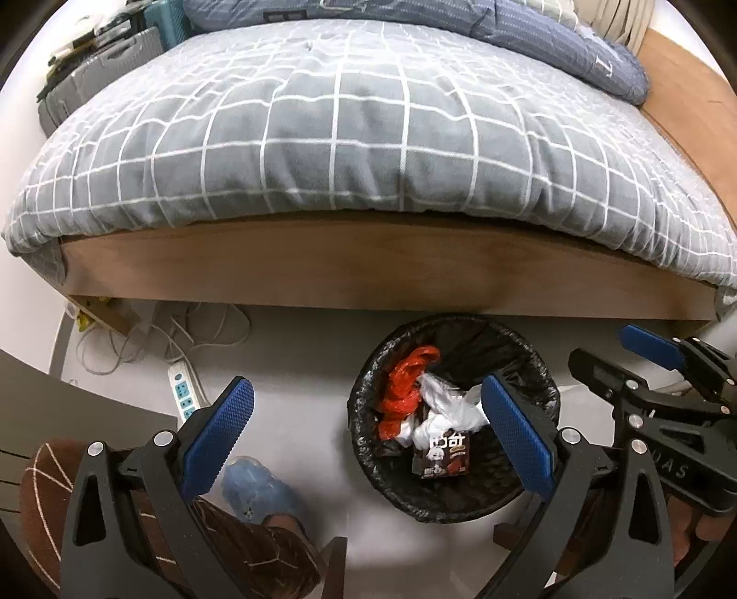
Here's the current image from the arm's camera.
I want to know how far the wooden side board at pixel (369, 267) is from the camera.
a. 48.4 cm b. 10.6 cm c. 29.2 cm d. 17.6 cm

c

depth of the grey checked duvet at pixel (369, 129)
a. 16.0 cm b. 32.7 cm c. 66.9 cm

a

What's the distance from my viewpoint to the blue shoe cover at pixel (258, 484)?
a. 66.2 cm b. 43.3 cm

b

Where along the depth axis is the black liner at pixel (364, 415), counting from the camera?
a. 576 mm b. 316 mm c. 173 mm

b

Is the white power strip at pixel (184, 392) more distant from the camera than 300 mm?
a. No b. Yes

b

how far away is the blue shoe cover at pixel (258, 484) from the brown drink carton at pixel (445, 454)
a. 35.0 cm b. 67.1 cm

a

